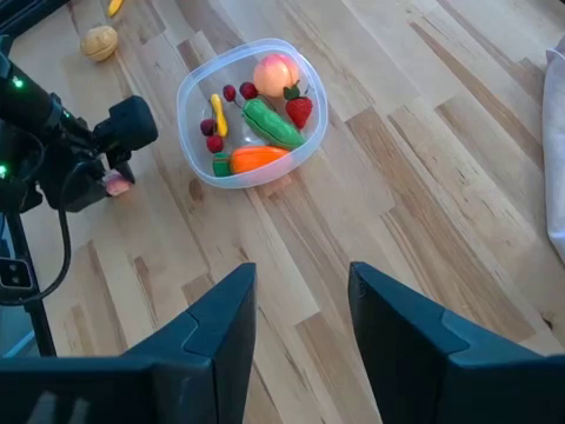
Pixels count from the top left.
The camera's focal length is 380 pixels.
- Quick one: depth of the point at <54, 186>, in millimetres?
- 334 mm
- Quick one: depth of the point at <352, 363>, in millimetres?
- 387 mm
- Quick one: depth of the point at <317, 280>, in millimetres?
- 418 mm
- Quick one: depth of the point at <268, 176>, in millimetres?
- 438 mm
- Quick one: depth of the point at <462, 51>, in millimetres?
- 460 mm
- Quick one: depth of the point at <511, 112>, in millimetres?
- 426 mm
